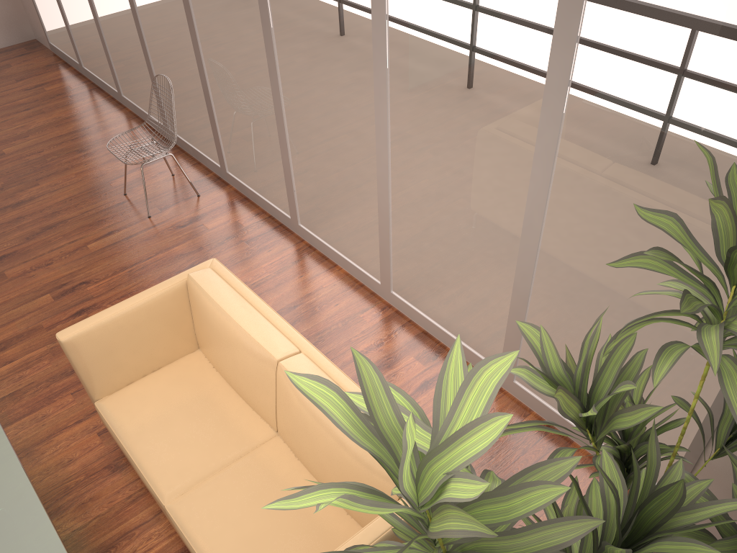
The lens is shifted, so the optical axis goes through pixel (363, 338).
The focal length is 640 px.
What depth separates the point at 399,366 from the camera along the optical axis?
3782 millimetres

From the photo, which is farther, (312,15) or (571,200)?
(312,15)

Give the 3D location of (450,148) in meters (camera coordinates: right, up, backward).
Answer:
(0.41, 0.89, -3.00)

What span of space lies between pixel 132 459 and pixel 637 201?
7.82ft

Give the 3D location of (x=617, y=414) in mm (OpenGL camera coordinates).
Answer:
(733, -220, -1834)

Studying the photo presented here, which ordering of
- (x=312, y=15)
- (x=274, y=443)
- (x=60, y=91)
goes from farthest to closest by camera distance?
(x=60, y=91) → (x=312, y=15) → (x=274, y=443)

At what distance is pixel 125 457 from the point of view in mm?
3401

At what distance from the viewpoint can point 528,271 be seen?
298 centimetres

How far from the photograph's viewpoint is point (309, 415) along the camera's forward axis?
2580mm

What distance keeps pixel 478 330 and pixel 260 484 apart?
149cm

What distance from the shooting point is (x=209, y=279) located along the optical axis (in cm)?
312

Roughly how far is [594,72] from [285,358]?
5.31ft

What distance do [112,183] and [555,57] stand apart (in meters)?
4.21

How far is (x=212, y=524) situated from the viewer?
2626 millimetres

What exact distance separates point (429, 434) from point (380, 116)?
246 centimetres

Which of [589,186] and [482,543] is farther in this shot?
[589,186]

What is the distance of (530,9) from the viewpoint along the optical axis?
2.31m

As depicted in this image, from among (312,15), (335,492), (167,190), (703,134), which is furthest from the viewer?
(167,190)

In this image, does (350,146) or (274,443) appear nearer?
(274,443)

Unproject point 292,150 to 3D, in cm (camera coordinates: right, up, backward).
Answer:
(-47, 124, -419)

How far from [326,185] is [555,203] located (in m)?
1.81

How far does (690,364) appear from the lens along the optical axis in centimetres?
251

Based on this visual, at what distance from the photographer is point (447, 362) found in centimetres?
118
